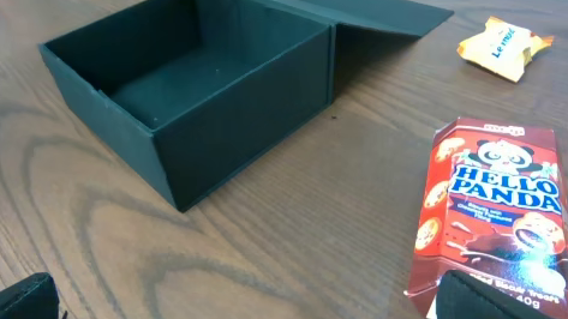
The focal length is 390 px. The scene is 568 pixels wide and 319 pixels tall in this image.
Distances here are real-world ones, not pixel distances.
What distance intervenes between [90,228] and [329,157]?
7.74 inches

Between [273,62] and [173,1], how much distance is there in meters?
0.198

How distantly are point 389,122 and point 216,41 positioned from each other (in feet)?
0.720

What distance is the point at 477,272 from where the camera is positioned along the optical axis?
205mm

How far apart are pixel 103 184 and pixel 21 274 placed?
0.091 m

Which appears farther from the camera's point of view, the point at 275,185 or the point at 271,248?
the point at 275,185

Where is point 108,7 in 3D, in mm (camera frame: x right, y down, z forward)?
(-276, -239, 585)

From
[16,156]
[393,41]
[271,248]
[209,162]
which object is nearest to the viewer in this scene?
[271,248]

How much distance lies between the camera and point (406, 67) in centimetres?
41.7

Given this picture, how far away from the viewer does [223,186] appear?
309 mm

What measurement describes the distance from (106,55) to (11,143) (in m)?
0.129

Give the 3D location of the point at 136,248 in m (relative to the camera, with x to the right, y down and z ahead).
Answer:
(-0.106, 0.064, 0.269)

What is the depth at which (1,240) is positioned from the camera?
0.905 ft

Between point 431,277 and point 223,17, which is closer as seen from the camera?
point 431,277

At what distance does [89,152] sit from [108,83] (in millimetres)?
96

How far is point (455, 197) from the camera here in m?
0.241

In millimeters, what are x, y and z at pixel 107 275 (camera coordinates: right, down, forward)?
(-120, 79, 254)

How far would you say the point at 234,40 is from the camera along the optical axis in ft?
1.389

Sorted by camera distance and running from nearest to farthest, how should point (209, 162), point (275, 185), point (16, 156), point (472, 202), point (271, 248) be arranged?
1. point (472, 202)
2. point (271, 248)
3. point (209, 162)
4. point (275, 185)
5. point (16, 156)

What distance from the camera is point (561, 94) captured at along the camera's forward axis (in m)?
0.374

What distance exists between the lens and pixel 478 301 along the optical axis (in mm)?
83

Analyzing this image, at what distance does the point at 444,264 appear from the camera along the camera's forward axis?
0.210 meters

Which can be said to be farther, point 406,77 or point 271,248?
point 406,77
